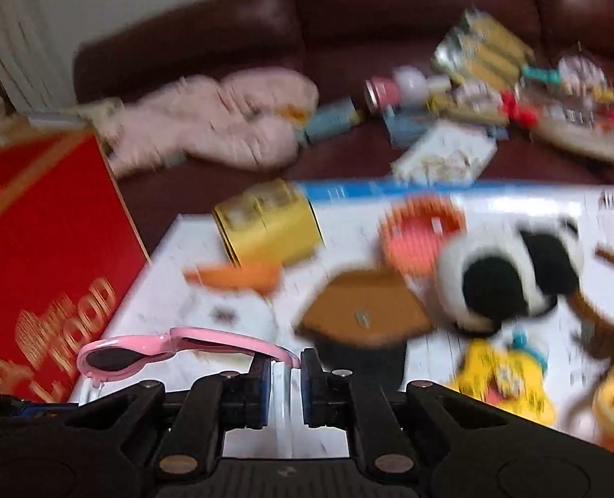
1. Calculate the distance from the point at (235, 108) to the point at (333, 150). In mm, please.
~345 mm
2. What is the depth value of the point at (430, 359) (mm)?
I'd say 301 mm.
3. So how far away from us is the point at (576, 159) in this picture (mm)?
I'd estimate 597 mm.
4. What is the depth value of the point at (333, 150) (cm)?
The point at (333, 150) sits about 78.3 cm away.
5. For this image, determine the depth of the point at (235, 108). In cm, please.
The camera is 94.7 cm from the point at (235, 108).
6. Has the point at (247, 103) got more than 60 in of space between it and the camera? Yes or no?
No
